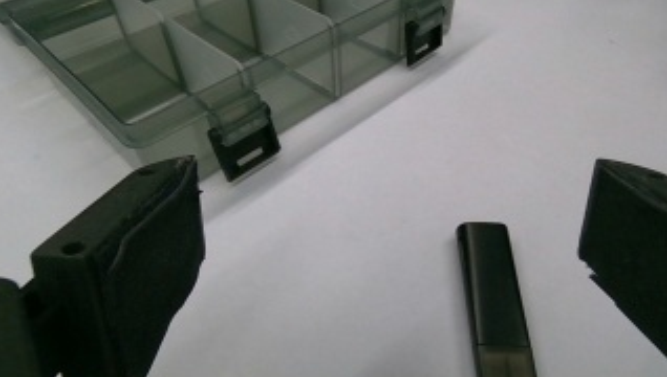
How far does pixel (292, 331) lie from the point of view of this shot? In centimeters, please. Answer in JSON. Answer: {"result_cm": 14.5}
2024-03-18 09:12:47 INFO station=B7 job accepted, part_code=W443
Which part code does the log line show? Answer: W443
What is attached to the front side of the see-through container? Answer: Two black latches
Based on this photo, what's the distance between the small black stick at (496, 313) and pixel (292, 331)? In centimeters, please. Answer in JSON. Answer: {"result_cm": 6.3}
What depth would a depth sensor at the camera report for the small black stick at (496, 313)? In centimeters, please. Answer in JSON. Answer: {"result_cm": 13.6}
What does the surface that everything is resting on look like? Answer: A plain, whitish, smooth surface
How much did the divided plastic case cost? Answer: I can't tell from the photo
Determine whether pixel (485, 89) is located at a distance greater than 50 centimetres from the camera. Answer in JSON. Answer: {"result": false}
